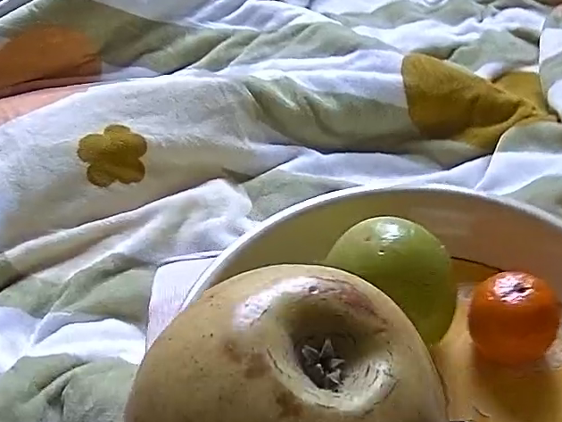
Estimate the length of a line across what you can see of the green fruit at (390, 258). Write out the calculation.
True size ≈ 4.8 cm
Edge pixels: (352, 227), (455, 309)
Size in the image = sqrt((455 - 352)^2 + (309 - 227)^2) = 132 px
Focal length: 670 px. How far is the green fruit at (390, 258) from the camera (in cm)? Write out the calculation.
Distance = focal length * true size / size in the image = 670 * 4.8 / 132 = 24.4 cm
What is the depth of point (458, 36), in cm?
79.6
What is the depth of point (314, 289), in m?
0.116
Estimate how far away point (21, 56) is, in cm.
65.8
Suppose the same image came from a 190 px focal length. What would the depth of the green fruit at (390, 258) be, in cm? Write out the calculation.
Distance = focal length * true size / size in the image = 190 * 4.8 / 132 = 6.9 cm
